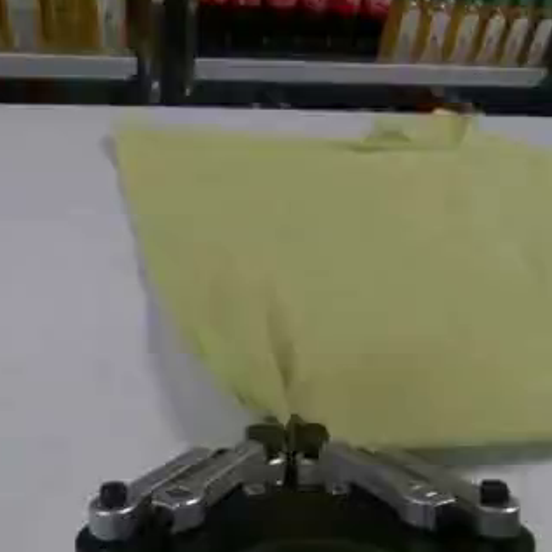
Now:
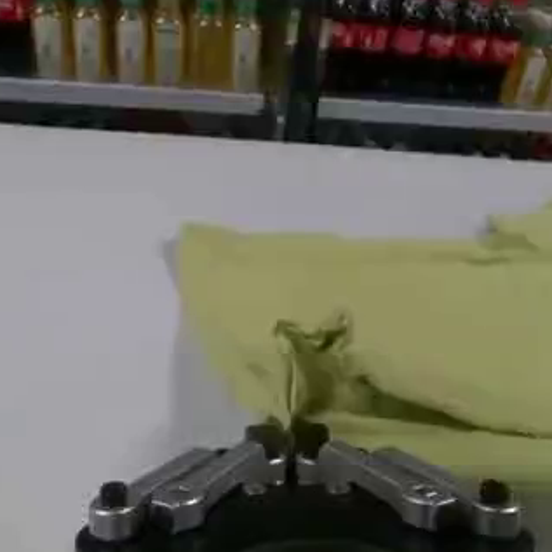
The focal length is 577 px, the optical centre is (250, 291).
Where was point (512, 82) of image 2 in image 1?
[390, 35]
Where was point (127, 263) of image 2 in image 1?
out of view
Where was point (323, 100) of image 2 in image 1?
[199, 60]
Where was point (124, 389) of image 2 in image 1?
out of view
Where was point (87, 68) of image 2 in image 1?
out of view
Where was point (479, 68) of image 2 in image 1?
[357, 22]
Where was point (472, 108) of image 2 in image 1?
[353, 64]
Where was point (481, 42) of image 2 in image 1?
out of view
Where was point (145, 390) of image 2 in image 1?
out of view
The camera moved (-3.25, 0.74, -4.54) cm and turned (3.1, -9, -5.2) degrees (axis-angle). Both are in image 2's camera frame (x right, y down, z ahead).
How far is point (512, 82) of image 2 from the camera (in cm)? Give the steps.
In image 1: (390, 35)
Lens distortion: small
Without the rotation = (390, 35) rotated by (-3.1, 9, 5.2) degrees = (509, 77)
Parallax in y = 77 - 82 = -5 px, too small to triangulate
Estimated depth ≈ 124.1 cm
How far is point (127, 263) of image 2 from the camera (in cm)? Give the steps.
In image 1: out of view, so can't triangulate
Estimated depth ≈ 40.8 cm
